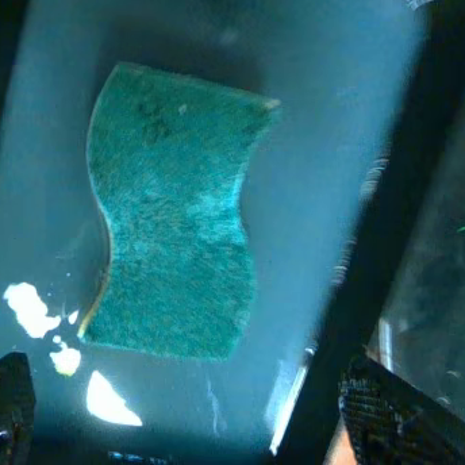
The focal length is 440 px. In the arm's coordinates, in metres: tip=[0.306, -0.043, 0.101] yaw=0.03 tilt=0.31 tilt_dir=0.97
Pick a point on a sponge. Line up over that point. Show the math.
Sponge: pixel (175, 208)
Where the gripper would land: (144, 258)
Offset right in the picture ≈ 0.013 m
Offset up in the picture ≈ 0.021 m
Picture right, in the arm's axes = (cos(yaw), sin(yaw)) = (cos(0.03), sin(0.03)) = (1.000, 0.030)
Picture up, in the arm's axes = (-sin(yaw), cos(yaw)) = (-0.030, 1.000)
Move = offset right × picture right + offset up × picture up = 0.013 × (1.000, 0.030) + 0.021 × (-0.030, 1.000) = (0.012, 0.021) m
New position = tip + move = (0.306, -0.043) + (0.012, 0.021) = (0.318, -0.022) m
Distance to move = √(0.012² + 0.021²) = 0.024 m
Lined up already (within 0.02 m)? 0.024 ≥ 0.02, so no
